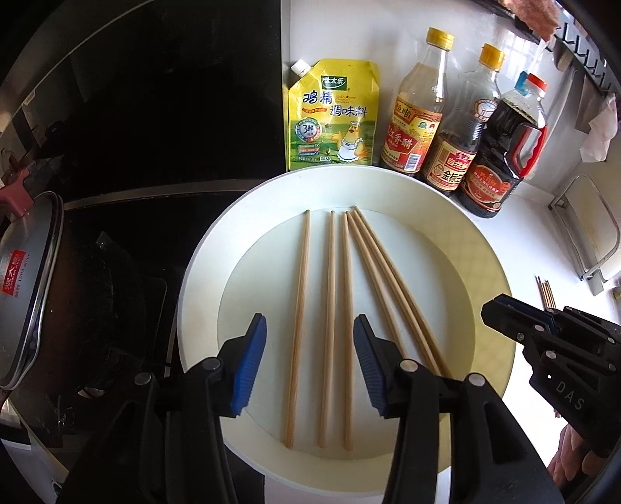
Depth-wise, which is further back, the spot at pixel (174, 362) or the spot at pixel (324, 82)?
spot at pixel (324, 82)
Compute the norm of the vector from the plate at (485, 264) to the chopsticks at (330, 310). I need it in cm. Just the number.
16.9
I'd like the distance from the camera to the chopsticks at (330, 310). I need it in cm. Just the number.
20.9
